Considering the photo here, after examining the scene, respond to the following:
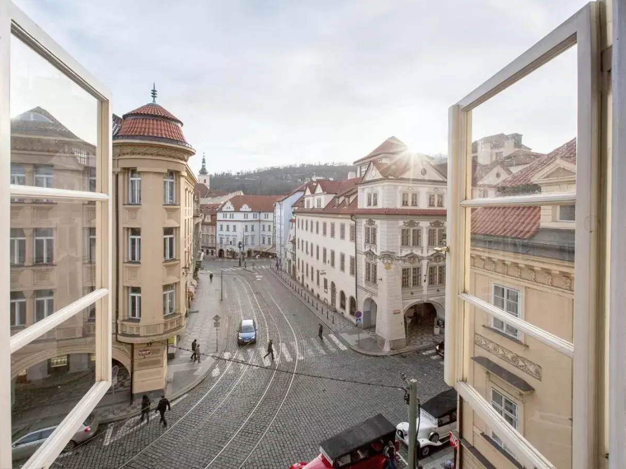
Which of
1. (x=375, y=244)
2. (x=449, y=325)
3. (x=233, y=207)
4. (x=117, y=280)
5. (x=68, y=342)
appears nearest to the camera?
(x=68, y=342)

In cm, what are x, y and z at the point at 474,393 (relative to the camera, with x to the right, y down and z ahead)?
(118, 116, 264)

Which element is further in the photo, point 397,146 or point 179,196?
point 397,146

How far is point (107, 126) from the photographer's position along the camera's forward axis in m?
2.56

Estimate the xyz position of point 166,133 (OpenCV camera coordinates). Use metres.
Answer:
(-5.13, -3.55, 12.94)

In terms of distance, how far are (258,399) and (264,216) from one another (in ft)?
169

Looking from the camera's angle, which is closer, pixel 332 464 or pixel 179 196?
pixel 332 464

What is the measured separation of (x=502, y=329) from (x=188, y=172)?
19.3 m

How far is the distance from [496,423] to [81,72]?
3322 millimetres

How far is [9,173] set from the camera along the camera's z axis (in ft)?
4.74

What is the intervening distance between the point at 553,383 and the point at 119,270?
529 inches

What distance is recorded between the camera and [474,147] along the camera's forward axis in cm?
254

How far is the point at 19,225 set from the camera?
171cm

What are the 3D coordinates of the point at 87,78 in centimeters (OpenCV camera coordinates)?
(-137, -95, 226)

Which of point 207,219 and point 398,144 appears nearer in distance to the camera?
point 398,144

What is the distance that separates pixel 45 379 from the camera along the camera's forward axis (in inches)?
82.2

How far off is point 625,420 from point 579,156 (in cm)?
105

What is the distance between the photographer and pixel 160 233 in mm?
12935

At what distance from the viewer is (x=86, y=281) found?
2.34m

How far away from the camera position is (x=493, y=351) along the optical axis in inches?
100

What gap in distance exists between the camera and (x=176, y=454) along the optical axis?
34.3ft

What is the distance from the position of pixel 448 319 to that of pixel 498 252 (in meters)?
0.74

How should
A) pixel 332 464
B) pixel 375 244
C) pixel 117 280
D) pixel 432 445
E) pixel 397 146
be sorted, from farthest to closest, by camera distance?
1. pixel 397 146
2. pixel 375 244
3. pixel 117 280
4. pixel 432 445
5. pixel 332 464
